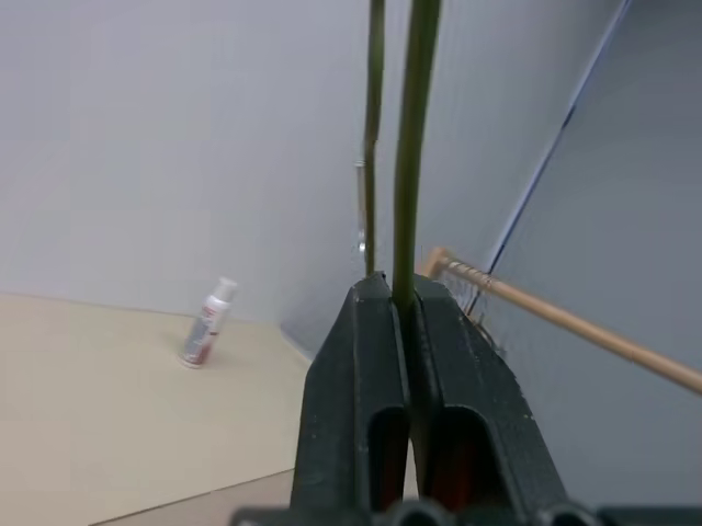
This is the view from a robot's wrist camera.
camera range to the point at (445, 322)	2.8 in
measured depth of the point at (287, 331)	37.6 in
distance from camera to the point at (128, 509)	13.5 in
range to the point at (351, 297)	3.1 in
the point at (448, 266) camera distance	32.5 in
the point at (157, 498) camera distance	14.5 in
